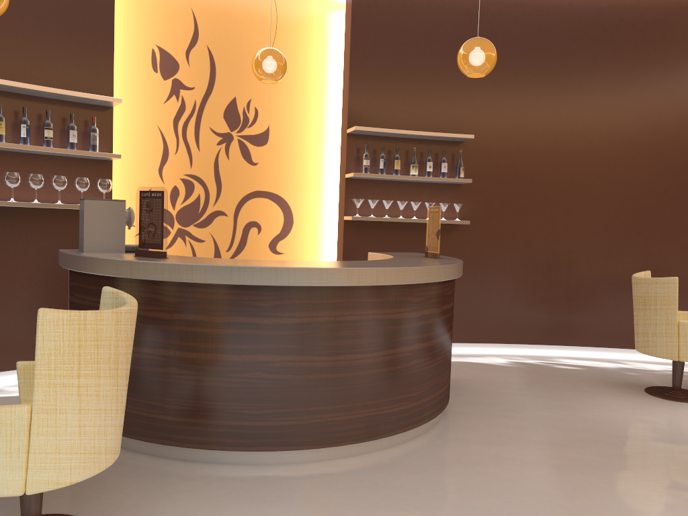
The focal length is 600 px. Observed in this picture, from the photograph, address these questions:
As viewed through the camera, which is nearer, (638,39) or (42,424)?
(42,424)

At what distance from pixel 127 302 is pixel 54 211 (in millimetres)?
2769

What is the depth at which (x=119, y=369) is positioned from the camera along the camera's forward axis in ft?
7.61

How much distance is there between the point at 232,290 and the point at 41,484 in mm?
1322

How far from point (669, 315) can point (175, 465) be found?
151 inches

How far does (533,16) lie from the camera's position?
6.25m

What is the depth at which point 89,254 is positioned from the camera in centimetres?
358

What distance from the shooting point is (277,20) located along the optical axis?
636 centimetres

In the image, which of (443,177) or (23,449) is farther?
(443,177)

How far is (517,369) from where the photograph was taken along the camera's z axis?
18.7 feet

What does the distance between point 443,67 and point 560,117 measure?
1358mm

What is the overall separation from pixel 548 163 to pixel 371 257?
8.32 ft

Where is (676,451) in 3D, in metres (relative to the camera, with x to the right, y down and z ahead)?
(2.06, 1.20, 3.70)

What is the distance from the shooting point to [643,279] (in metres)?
4.86

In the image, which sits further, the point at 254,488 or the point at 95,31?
the point at 95,31

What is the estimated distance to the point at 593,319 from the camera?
21.1 ft

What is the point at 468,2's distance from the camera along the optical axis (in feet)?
20.3

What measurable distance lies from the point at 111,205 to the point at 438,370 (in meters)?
2.36

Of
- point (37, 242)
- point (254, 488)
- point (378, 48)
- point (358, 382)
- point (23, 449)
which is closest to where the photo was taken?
point (23, 449)

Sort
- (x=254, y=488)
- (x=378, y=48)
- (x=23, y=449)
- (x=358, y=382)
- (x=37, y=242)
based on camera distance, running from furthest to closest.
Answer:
(x=378, y=48), (x=37, y=242), (x=358, y=382), (x=254, y=488), (x=23, y=449)

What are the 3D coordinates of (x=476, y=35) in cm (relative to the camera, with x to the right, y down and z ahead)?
(138, -231, 621)

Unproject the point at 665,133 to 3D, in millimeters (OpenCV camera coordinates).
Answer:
(3369, -1306, 6245)

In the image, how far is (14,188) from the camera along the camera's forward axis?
15.0 feet
